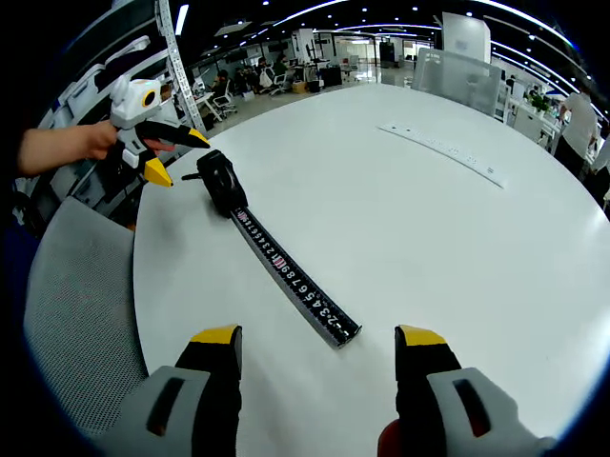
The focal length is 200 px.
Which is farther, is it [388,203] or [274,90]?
[274,90]

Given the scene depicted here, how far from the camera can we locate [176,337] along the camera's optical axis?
0.555 feet

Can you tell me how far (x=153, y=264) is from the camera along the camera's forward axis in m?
0.246

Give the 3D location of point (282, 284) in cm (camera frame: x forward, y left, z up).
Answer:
(19.2, 3.0, -4.9)

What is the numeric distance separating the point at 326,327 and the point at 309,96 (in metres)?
4.567

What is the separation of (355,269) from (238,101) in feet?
20.170

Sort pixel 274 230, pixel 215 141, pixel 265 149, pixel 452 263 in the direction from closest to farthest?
pixel 452 263 < pixel 274 230 < pixel 265 149 < pixel 215 141

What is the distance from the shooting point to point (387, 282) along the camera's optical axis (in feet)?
0.601

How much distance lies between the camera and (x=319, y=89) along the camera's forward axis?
151.03 inches

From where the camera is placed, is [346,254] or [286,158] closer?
[346,254]

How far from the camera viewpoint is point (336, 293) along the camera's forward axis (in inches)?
7.28

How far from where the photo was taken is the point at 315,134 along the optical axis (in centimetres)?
41.5

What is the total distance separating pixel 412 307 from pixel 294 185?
0.232 m

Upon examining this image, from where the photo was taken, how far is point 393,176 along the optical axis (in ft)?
0.927

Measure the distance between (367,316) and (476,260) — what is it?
144 millimetres

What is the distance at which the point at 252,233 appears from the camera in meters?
0.235

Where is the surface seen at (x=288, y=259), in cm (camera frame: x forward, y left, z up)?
(20.3, 2.5, -2.6)

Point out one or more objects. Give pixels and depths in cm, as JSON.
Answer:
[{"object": "blade", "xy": [291, 276], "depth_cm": 19.0}]
